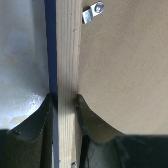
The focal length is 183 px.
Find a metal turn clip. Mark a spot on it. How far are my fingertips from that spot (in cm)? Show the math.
Where the fingertips would meet: at (65, 99), depth ≈ 14.9 cm
Metal turn clip: at (92, 12), depth ≈ 11.7 cm
Forward = object depth - fingertip depth = 11.7 - 14.9 = -3.2 cm
Right of the fingertips ≈ 1.8 cm
Down from the fingertips ≈ -6.0 cm
Straight-line distance = sqrt(forward^2 + right^2 + down^2) = sqrt((-3.2)^2 + 1.8^2 + (-6.0)^2) = 7.0 cm
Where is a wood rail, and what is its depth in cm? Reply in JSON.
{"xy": [68, 37], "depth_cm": 11.3}
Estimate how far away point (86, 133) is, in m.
0.07
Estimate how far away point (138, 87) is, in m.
0.19
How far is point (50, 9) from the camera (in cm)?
10.3
